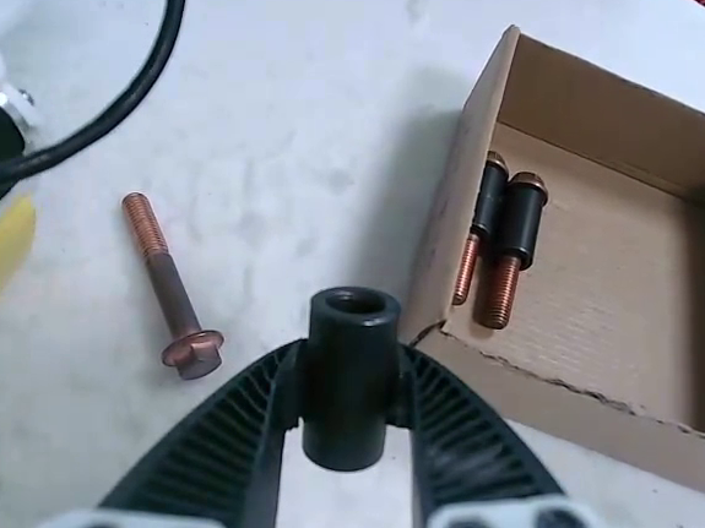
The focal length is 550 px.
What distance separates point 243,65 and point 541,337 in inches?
7.57

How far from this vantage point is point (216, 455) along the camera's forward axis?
0.093m

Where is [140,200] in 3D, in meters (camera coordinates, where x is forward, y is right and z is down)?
(0.218, -0.082, -0.025)

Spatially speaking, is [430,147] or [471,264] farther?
[430,147]

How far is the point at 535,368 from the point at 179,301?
0.142 m

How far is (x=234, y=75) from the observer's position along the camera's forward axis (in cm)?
27.4

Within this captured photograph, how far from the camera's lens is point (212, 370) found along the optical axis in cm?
19.2

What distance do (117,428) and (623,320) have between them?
21.2cm

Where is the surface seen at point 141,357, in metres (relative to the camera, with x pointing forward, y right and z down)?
(0.196, -0.073, 0.033)

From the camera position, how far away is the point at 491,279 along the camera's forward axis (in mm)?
231

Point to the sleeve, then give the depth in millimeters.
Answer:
(353, 404), 118 millimeters

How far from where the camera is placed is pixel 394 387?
12.2cm

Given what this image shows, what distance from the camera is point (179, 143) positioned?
24.6 centimetres

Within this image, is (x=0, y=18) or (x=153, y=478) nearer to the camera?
(x=153, y=478)

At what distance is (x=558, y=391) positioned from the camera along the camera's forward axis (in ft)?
0.566

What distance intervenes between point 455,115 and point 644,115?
0.091m

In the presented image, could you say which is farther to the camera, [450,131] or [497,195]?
[450,131]

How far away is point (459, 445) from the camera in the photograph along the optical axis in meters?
0.094
